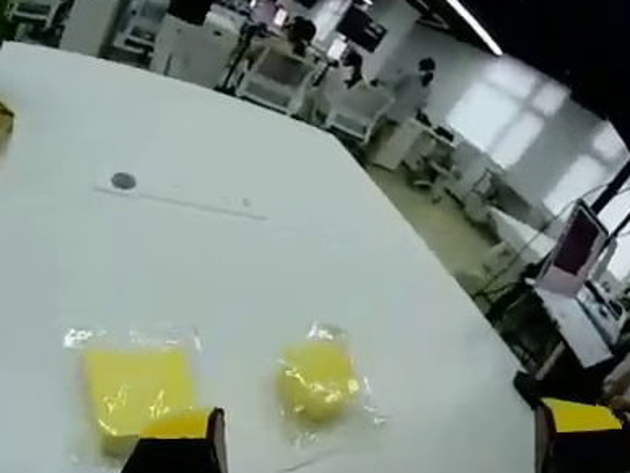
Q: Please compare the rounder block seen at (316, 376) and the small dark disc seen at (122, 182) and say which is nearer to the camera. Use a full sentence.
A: Of the rounder block seen at (316, 376) and the small dark disc seen at (122, 182), nearest the camera position is the rounder block.
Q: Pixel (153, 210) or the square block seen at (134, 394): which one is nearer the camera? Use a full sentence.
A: Between pixel (153, 210) and the square block seen at (134, 394), the one more in the foreground is the square block seen at (134, 394).
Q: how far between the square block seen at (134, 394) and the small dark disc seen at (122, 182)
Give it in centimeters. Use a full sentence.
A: Measured in 3D, the distance from the square block seen at (134, 394) to the small dark disc seen at (122, 182) is 33.4 cm.
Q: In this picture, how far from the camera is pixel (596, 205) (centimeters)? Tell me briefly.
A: Pixel (596, 205) has a depth from the camera of 70.3 cm.
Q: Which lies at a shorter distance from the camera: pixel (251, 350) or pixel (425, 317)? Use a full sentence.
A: Of pixel (251, 350) and pixel (425, 317), the camera is closer to pixel (251, 350).
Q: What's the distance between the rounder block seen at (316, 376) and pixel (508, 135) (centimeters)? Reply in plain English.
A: Straight-line distance, the rounder block seen at (316, 376) to pixel (508, 135): 531.5 cm.
